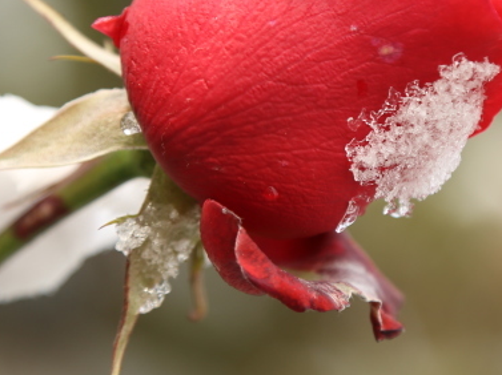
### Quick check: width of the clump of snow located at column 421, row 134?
about 10mm

